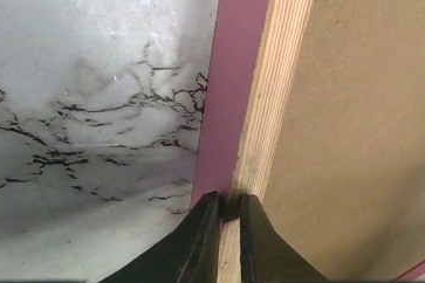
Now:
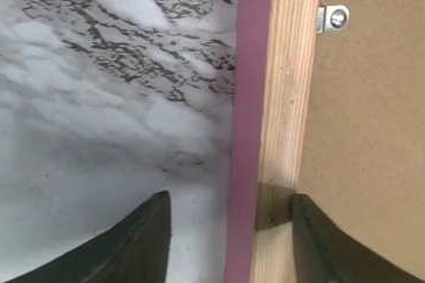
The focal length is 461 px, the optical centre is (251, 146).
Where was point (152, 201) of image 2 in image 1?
on the gripper
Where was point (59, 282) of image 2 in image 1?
on the gripper
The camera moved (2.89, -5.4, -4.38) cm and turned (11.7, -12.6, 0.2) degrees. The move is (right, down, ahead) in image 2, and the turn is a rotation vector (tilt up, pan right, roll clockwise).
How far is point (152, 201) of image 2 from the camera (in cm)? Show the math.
Match in image 1: it moves with the camera, so can't triangulate
Estimated depth: about 13.5 cm
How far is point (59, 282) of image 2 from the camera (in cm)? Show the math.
Match in image 1: it moves with the camera, so can't triangulate
Estimated depth: about 7.8 cm
